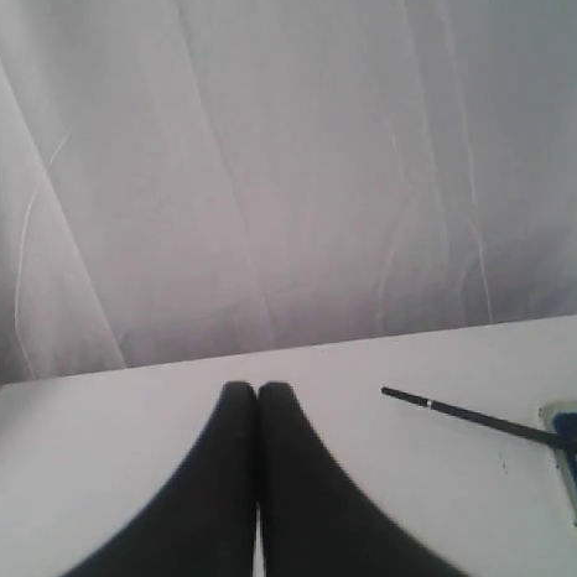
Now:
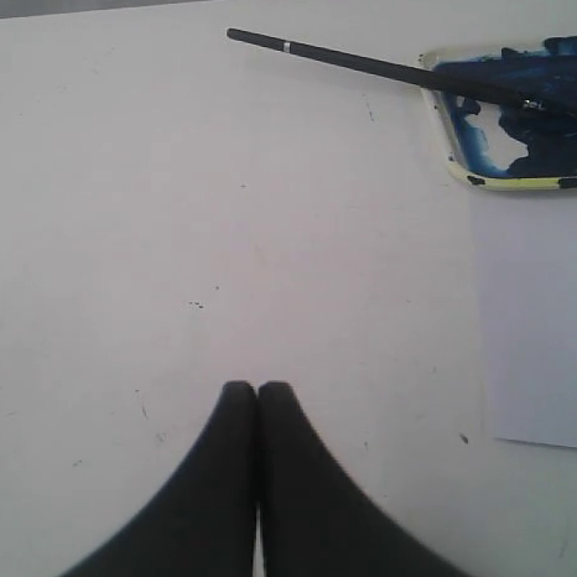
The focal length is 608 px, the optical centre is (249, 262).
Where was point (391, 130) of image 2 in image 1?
[524, 486]
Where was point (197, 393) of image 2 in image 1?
out of view
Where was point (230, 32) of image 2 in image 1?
[384, 390]
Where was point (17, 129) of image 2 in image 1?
hidden
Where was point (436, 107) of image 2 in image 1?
[558, 466]
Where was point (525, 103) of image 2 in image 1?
out of view
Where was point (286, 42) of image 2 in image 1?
[429, 401]
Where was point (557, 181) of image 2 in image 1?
out of view
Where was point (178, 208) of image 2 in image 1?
hidden
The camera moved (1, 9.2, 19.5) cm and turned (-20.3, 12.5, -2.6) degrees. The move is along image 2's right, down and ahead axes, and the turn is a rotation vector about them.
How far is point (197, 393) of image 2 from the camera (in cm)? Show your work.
Match in image 1: out of view, so can't triangulate
Estimated depth ~ 28.8 cm
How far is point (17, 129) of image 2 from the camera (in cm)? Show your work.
Match in image 1: hidden, so can't triangulate
Estimated depth ~ 49.9 cm
